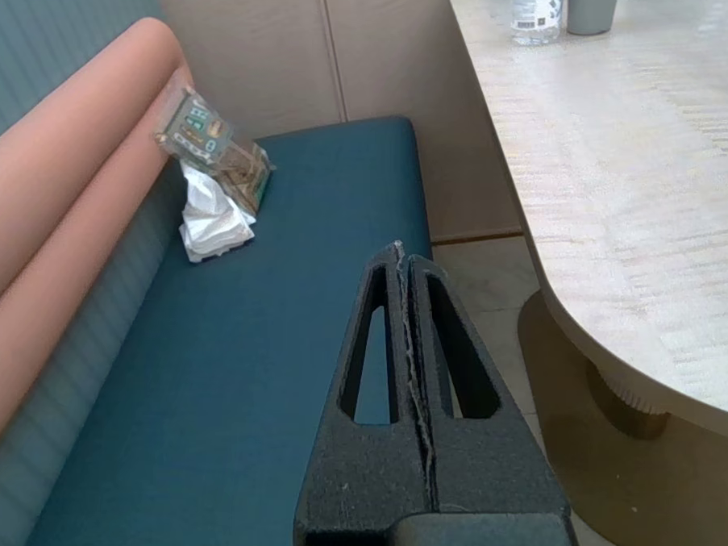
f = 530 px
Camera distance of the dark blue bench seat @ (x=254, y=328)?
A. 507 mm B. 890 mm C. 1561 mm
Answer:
B.
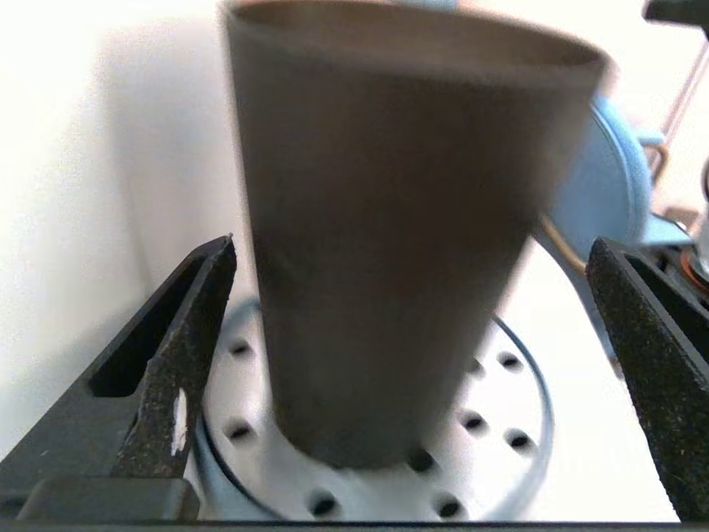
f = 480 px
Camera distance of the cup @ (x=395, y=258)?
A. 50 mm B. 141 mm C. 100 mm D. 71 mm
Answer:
C.
